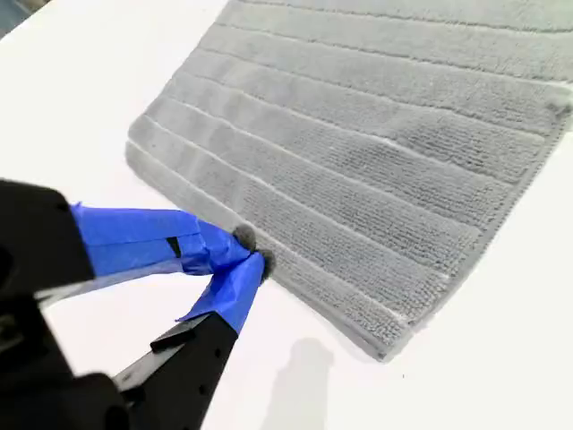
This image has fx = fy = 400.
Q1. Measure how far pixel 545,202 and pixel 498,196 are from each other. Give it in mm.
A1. 16

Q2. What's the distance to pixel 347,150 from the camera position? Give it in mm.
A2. 202

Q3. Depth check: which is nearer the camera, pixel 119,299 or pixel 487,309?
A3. pixel 487,309

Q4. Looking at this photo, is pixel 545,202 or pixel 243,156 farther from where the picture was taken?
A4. pixel 243,156

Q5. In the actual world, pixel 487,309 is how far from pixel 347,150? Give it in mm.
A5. 95

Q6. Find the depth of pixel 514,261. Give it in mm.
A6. 151

